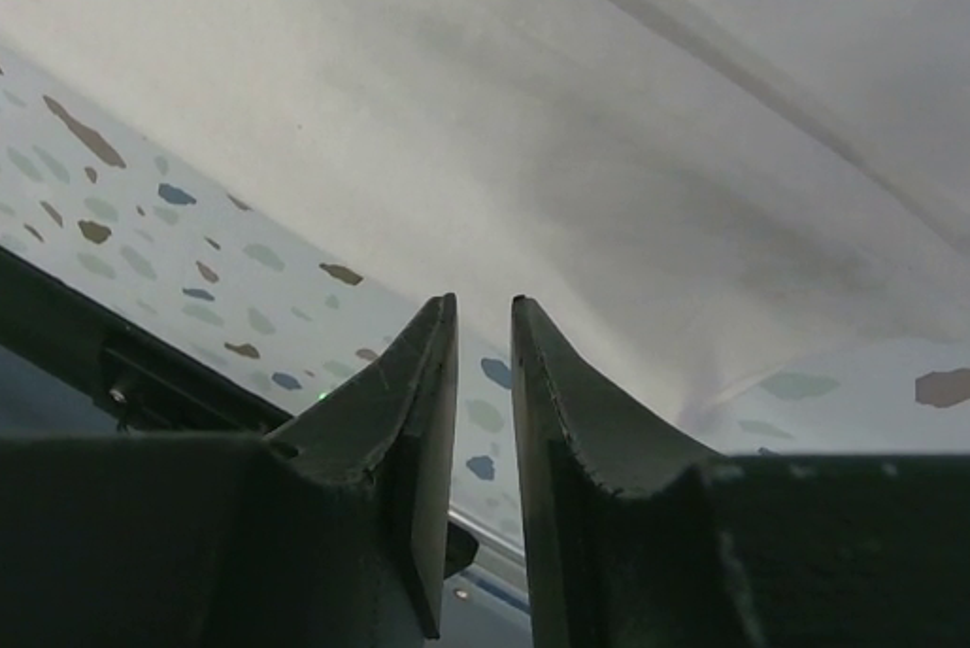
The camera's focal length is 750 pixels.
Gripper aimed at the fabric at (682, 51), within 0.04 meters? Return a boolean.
false
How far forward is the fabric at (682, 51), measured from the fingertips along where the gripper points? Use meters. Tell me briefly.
Roughly 0.03 meters.
